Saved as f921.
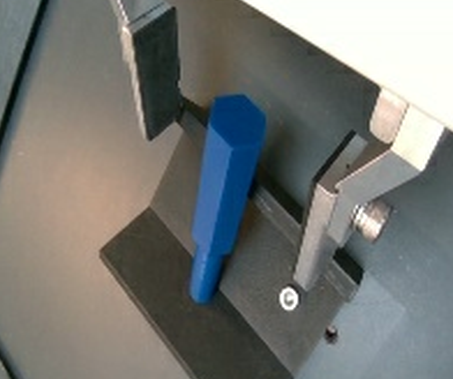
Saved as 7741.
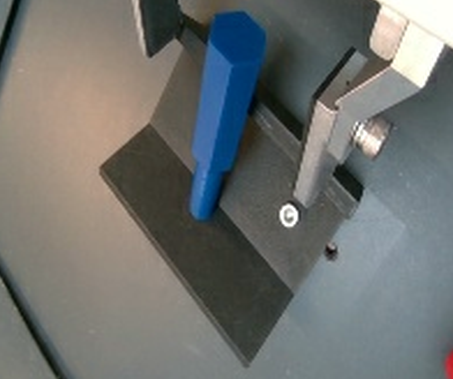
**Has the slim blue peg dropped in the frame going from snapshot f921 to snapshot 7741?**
no

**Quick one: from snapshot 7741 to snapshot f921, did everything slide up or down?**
down

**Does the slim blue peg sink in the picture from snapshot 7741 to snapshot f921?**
yes

